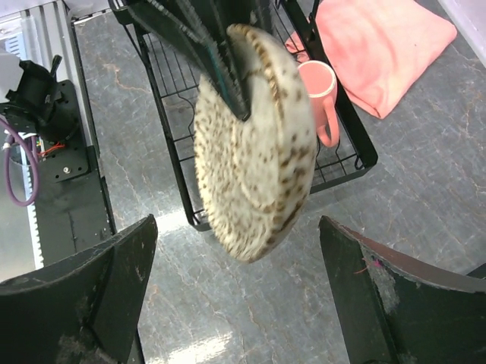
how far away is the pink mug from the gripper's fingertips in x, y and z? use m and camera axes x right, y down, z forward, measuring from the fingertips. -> 0.103, -0.163, 0.245
